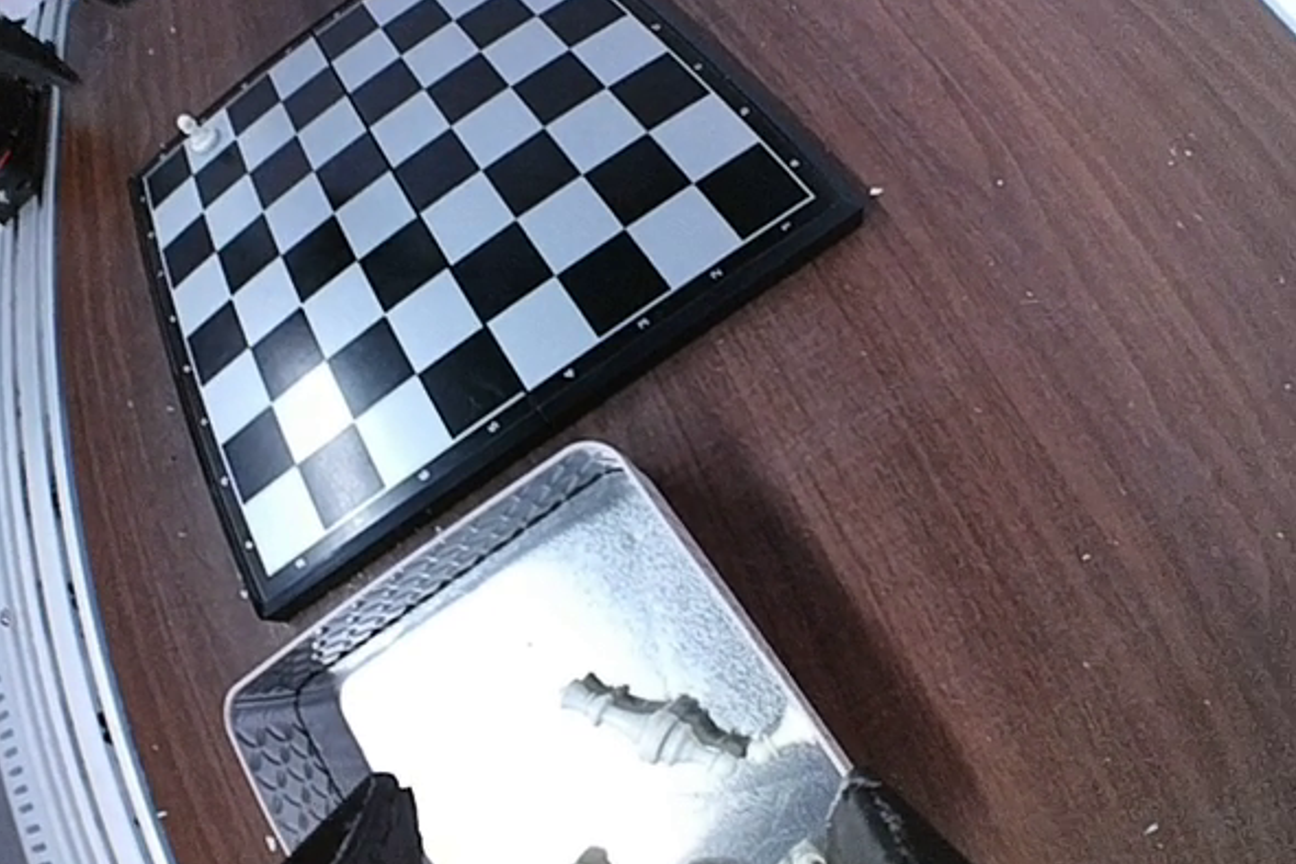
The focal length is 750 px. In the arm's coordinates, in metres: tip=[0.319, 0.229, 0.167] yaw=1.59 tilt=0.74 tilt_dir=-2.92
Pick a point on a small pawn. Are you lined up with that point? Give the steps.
Small pawn: at (198, 134)
Going straight down, the gripper lands at: (705, 709)
Offset right in the image ≈ -0.255 m
Offset up in the image ≈ 0.281 m
Image right, in the arm's axes = (cos(yaw), sin(yaw)) = (cos(1.59), sin(1.59)) = (-0.019, 1.000)
Image up, in the arm's axes = (-sin(yaw), cos(yaw)) = (-1.000, -0.019)
Move = offset right × image right + offset up × image up = -0.255 × (-0.019, 1.000) + 0.281 × (-1.000, -0.019) = (-0.276, -0.260) m
Target = tip + move = (0.319, 0.229) + (-0.276, -0.260) = (0.043, -0.031) m
Distance to move = √((-0.276)² + (-0.260)²) = 0.379 m
Lined up (within 0.02 m)? 0.379 ≥ 0.02, so no
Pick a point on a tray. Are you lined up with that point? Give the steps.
Tray: at (433, 680)
Going straight down, the gripper lands at: (705, 709)
Offset right in the image ≈ -0.099 m
Offset up in the image ≈ 0.010 m
Image right, in the arm's axes = (cos(yaw), sin(yaw)) = (cos(1.59), sin(1.59)) = (-0.019, 1.000)
Image up, in the arm's axes = (-sin(yaw), cos(yaw)) = (-1.000, -0.019)
Move = offset right × image right + offset up × image up = -0.099 × (-0.019, 1.000) + 0.010 × (-1.000, -0.019) = (-0.008, -0.099) m
Target = tip + move = (0.319, 0.229) + (-0.008, -0.099) = (0.311, 0.130) m
Distance to move = √((-0.008)² + (-0.099)²) = 0.099 m
Lined up (within 0.02 m)? 0.099 ≥ 0.02, so no
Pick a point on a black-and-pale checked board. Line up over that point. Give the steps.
Black-and-pale checked board: at (492, 189)
Going straight down, the gripper lands at: (705, 709)
Offset right in the image ≈ -0.073 m
Offset up in the image ≈ 0.199 m
Image right, in the arm's axes = (cos(yaw), sin(yaw)) = (cos(1.59), sin(1.59)) = (-0.019, 1.000)
Image up, in the arm's axes = (-sin(yaw), cos(yaw)) = (-1.000, -0.019)
Move = offset right × image right + offset up × image up = -0.073 × (-0.019, 1.000) + 0.199 × (-1.000, -0.019) = (-0.198, -0.077) m
Target = tip + move = (0.319, 0.229) + (-0.198, -0.077) = (0.121, 0.152) m
Distance to move = √((-0.198)² + (-0.077)²) = 0.212 m
Lined up to begin with (within 0.02 m)? 0.212 ≥ 0.02, so no
